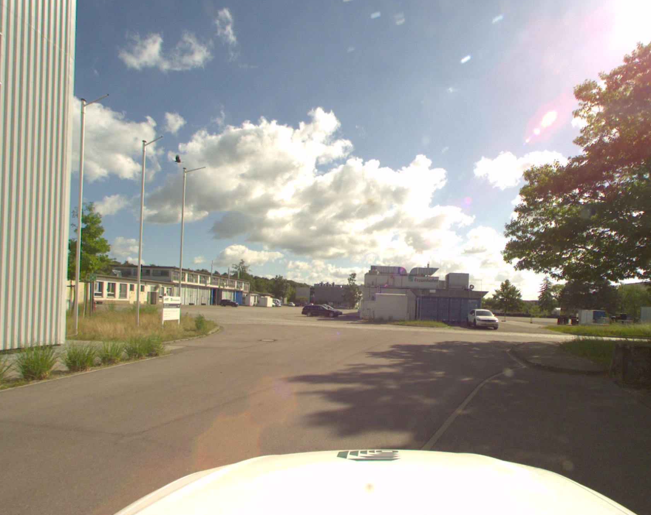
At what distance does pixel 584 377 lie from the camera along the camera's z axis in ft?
24.7

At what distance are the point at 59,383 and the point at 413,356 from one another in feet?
26.3

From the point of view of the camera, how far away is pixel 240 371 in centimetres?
778

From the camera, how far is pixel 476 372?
8.20 m

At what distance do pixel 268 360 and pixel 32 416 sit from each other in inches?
204

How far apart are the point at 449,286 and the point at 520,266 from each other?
76.8 feet

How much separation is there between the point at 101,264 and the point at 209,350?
1284cm

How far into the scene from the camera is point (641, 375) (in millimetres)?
6877

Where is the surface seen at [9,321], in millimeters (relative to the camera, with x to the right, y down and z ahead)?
(-6784, 1434, 8754)

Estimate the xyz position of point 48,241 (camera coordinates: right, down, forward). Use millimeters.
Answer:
(-6537, -301, 9794)

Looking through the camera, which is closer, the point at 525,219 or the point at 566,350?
the point at 566,350

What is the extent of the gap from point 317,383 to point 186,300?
8058 centimetres

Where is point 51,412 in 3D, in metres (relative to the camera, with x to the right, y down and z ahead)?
(-3.35, 1.90, 4.78)

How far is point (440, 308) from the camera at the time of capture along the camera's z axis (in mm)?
35460

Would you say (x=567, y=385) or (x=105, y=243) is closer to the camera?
(x=567, y=385)

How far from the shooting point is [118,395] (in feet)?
18.8

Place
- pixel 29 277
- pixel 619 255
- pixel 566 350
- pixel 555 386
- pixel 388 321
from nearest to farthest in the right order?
pixel 555 386, pixel 29 277, pixel 566 350, pixel 619 255, pixel 388 321

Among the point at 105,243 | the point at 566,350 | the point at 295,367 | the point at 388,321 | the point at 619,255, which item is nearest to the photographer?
the point at 295,367

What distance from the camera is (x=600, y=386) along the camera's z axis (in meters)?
6.57

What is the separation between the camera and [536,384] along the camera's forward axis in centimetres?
687

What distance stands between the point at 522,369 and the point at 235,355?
24.3 ft

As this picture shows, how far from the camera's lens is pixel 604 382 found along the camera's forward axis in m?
6.92

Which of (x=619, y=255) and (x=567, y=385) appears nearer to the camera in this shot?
(x=567, y=385)
